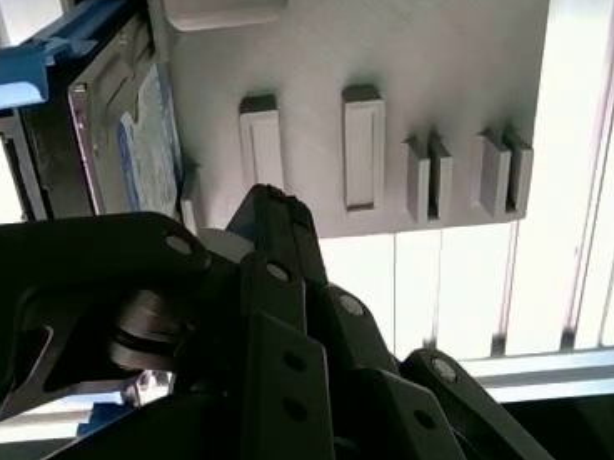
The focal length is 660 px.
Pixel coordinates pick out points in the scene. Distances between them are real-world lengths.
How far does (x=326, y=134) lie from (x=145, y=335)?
0.220m

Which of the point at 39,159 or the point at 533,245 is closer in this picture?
the point at 39,159

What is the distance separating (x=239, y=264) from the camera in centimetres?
12.3

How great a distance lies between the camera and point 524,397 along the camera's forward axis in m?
0.412

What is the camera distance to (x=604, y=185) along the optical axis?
13.83 inches

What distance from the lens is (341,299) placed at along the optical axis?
0.412 ft

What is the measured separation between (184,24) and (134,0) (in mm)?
99

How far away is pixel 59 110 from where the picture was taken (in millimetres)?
154

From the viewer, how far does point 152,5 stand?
25.0 cm

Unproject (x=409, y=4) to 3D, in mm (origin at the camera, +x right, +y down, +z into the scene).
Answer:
(43, -96, 295)

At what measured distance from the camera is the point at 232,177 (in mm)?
322

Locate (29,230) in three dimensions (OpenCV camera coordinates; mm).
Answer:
(-42, 0, 95)

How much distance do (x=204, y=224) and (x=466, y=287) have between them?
0.149 m

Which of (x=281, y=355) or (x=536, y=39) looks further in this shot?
(x=536, y=39)

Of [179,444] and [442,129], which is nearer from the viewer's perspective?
[179,444]

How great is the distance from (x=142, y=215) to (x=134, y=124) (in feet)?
0.363

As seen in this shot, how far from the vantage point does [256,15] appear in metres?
0.159

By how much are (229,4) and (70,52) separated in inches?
1.76

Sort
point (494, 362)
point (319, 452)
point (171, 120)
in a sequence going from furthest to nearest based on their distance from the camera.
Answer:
1. point (494, 362)
2. point (171, 120)
3. point (319, 452)

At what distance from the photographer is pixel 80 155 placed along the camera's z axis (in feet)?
0.525

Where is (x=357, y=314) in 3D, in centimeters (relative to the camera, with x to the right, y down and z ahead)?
(0.9, 1.6, 12.4)

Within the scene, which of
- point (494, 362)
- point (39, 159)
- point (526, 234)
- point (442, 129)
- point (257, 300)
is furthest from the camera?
point (494, 362)

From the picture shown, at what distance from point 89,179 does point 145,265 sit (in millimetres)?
71
